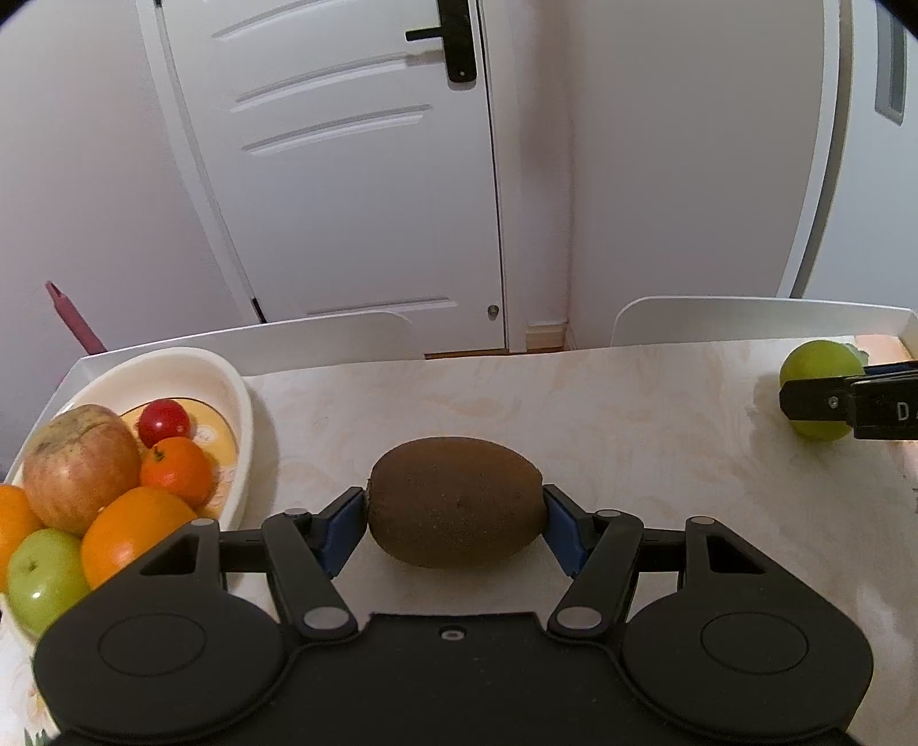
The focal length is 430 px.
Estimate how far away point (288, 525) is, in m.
0.10
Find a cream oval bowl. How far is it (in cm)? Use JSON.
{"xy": [230, 379], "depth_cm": 19.6}
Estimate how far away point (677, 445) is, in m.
0.18
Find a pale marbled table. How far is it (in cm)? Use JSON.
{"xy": [574, 402], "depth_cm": 20.5}
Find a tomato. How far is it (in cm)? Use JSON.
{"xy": [164, 422], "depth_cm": 18.9}
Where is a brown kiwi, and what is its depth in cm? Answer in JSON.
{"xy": [455, 502], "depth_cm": 12.7}
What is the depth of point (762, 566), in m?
0.07
